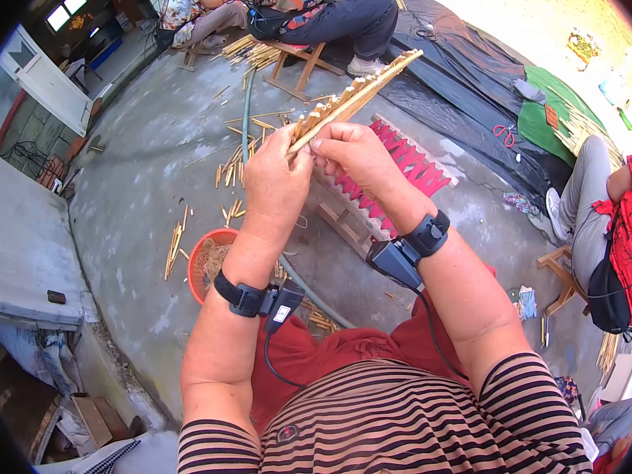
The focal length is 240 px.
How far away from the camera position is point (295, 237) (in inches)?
32.49

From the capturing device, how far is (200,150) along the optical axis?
39.50 inches

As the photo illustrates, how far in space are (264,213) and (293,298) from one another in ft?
0.350

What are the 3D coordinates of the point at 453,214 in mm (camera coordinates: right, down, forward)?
(501, -81, 787)

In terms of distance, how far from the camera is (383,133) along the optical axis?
1.858 ft

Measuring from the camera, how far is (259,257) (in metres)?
0.245

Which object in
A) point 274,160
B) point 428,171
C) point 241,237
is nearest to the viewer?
point 274,160

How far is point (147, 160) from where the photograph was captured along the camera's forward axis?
1.056 metres

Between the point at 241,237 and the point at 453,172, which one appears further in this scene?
the point at 453,172

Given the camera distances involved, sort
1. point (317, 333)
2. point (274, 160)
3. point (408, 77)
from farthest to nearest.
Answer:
point (408, 77) → point (317, 333) → point (274, 160)

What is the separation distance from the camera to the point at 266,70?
3.582 ft

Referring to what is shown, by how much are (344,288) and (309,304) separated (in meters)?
0.123

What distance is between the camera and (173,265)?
866mm

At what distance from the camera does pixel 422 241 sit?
0.238 meters

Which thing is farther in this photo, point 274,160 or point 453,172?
point 453,172

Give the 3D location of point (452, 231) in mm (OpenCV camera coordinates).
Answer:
(152, -6, 242)

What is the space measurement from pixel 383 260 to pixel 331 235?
0.552 metres

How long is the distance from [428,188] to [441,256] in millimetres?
348

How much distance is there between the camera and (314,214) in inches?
33.10

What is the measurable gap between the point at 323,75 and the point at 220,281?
46.24 inches

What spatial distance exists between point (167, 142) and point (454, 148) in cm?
140.5

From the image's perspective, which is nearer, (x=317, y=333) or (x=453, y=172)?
(x=317, y=333)

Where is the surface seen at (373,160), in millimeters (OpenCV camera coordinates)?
(59, -79, 237)
